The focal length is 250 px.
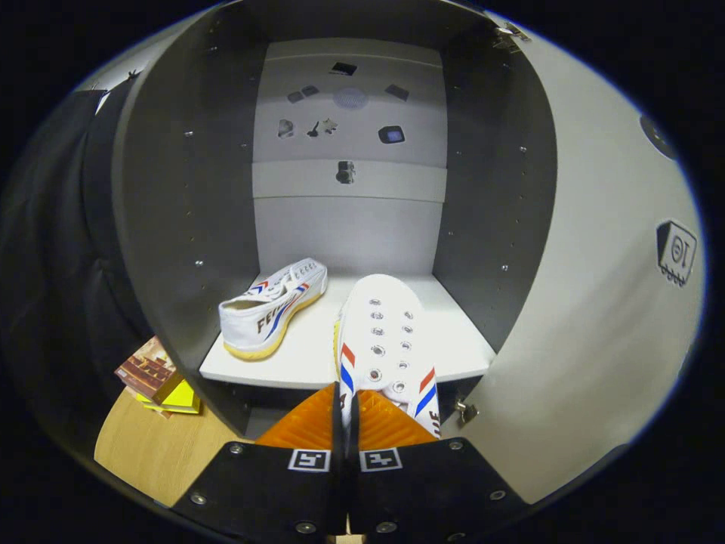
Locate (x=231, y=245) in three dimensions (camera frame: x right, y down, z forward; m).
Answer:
(-0.180, -0.043, 0.307)

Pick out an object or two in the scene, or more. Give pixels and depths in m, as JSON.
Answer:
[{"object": "white shelf", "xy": [310, 355], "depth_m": 0.244}, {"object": "shoe cabinet", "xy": [189, 188], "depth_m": 0.188}]

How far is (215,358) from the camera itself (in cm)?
21.6

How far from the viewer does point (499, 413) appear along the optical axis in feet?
0.653

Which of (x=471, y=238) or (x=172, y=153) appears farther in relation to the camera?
(x=471, y=238)

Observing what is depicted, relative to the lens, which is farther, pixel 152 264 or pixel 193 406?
pixel 193 406

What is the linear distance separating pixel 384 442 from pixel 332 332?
215 mm

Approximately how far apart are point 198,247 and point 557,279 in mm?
343

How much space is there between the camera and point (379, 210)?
417 mm

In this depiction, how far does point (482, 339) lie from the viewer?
0.286 m

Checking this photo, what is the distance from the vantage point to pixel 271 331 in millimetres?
237

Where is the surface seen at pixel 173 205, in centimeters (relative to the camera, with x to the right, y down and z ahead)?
(-16.8, -7.1, 16.7)

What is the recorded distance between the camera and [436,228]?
44.1 cm

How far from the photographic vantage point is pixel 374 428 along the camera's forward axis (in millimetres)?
89

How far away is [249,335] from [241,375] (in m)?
0.047

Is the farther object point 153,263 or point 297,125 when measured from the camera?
point 297,125

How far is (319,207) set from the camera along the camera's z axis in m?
0.406

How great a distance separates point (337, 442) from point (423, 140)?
1.515ft
